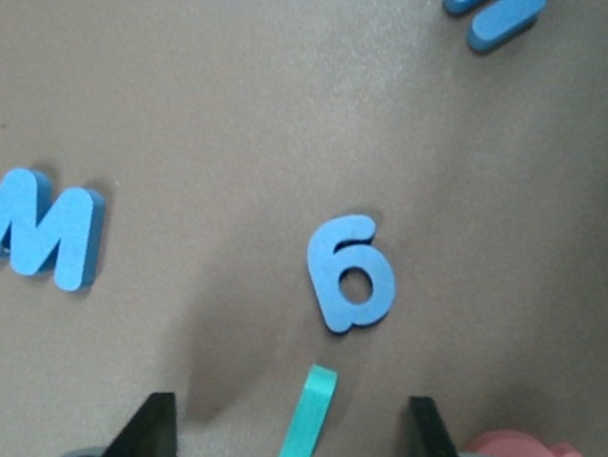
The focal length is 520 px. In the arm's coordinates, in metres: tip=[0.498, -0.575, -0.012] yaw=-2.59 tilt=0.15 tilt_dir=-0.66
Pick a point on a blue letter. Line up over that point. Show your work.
Blue letter: at (21, 229)
Spot straight below the gripper: (291, 431)
Offset right in the image: about -0.082 m
Offset up in the image: about 0.066 m
Image right, in the arm's axes = (cos(yaw), sin(yaw)) = (cos(-2.59), sin(-2.59)) = (-0.852, -0.524)
Image up, in the arm's axes = (-sin(yaw), cos(yaw)) = (0.524, -0.852)
Move = offset right * image right + offset up * image up = -0.082 * (-0.852, -0.524) + 0.066 * (0.524, -0.852) = (0.104, -0.013) m
Target = tip + move = (0.498, -0.575) + (0.104, -0.013) = (0.602, -0.588) m
Length of the move = sqrt(0.104^2 + (-0.013)^2) = 0.105 m
Already lined up (within 0.02 m)? 0.105 >= 0.02, so no
